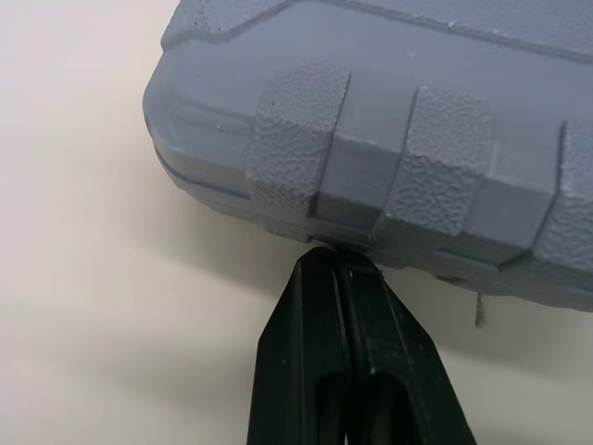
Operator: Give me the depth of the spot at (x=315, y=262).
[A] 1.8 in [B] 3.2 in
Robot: B
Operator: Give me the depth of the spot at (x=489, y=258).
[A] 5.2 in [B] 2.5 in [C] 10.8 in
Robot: B
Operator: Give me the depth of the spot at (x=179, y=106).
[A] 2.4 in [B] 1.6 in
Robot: A
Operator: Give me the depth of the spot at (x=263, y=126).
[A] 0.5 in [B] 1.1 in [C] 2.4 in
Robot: C
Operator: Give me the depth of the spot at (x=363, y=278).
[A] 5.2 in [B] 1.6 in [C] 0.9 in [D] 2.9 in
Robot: D
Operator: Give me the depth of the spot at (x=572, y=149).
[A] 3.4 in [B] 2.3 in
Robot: B
